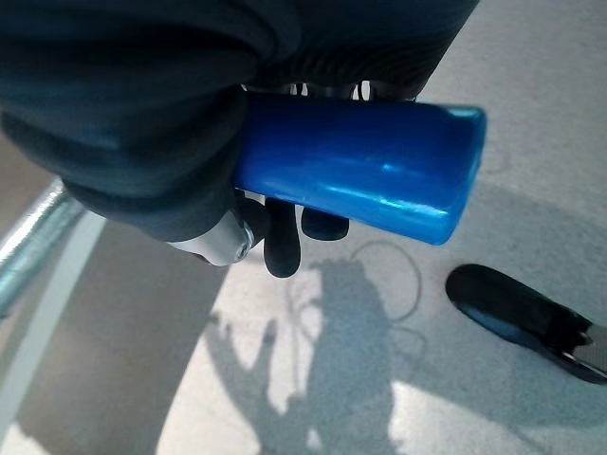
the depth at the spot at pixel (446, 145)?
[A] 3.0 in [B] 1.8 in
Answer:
A
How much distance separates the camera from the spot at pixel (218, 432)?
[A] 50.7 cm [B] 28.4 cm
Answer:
A
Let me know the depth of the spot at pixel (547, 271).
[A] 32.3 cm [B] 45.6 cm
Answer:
B
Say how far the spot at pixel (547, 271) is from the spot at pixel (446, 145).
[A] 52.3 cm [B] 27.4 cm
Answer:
A
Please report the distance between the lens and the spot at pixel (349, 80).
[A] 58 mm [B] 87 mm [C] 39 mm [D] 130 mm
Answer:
B
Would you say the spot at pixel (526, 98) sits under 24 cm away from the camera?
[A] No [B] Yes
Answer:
A
